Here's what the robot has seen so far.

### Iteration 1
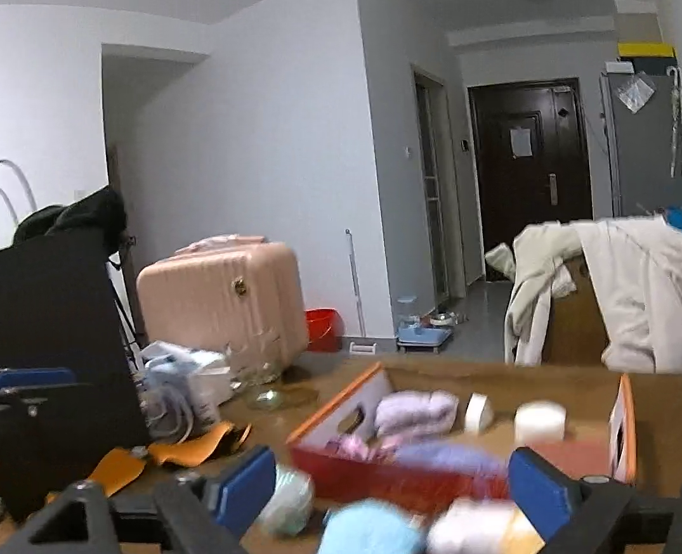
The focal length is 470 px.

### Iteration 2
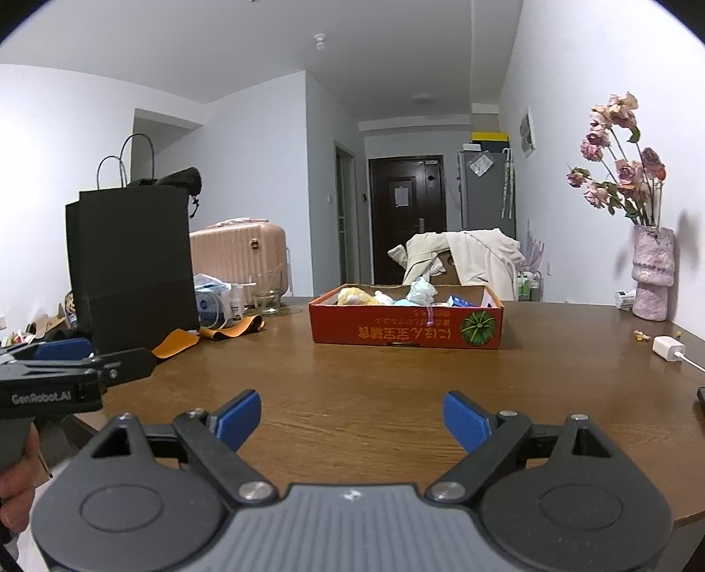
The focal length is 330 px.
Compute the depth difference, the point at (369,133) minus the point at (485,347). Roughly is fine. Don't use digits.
Four hundred three centimetres
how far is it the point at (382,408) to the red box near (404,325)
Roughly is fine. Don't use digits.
Twenty centimetres
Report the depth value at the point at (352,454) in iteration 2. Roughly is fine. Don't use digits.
Twenty-eight centimetres
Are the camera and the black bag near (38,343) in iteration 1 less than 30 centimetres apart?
No
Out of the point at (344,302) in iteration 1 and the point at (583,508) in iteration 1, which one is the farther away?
The point at (344,302) in iteration 1
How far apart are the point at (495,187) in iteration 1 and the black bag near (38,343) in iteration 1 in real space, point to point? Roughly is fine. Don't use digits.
Four hundred seventy-six centimetres
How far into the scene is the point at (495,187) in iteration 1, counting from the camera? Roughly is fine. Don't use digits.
Four hundred seventy-one centimetres
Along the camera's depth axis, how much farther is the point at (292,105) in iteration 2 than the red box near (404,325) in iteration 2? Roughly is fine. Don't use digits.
Two hundred twenty-two centimetres
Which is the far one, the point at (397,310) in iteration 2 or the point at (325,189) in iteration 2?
The point at (325,189) in iteration 2
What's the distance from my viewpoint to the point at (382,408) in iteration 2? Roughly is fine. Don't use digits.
Thirty-five centimetres
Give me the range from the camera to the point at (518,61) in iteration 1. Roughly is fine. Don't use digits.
Four hundred twenty-eight centimetres
